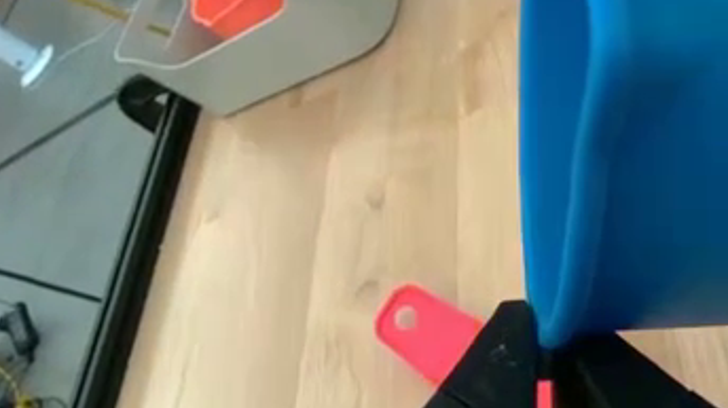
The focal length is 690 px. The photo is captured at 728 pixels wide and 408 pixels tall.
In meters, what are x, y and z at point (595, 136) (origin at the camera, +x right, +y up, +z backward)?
(0.024, 0.007, -0.068)

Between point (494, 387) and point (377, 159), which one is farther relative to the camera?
point (377, 159)

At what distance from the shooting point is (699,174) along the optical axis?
0.227 ft

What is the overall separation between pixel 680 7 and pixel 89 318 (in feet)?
8.54

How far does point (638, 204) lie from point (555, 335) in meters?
0.02

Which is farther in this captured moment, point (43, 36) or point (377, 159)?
point (43, 36)

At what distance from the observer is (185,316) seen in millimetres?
444

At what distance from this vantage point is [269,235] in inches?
16.79

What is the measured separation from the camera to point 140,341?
466 millimetres

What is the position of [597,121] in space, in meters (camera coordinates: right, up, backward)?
(0.024, 0.008, -0.067)

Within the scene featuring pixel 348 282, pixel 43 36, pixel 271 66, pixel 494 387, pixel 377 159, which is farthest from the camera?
pixel 43 36

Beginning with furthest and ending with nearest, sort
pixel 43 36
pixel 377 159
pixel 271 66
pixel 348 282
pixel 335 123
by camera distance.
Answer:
pixel 43 36 → pixel 271 66 → pixel 335 123 → pixel 377 159 → pixel 348 282

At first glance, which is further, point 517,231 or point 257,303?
point 257,303

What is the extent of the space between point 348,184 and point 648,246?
0.32m

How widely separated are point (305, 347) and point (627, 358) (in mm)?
287

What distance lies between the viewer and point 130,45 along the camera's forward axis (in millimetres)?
534

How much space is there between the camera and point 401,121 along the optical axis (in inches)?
15.48

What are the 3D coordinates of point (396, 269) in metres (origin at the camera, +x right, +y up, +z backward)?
(0.017, -0.032, -0.337)

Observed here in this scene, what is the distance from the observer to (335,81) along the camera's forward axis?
46.5cm

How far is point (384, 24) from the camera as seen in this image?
1.467 ft

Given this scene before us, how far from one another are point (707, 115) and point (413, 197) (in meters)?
0.29

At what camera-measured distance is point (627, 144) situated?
2.69 inches

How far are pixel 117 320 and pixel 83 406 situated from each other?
0.06 meters
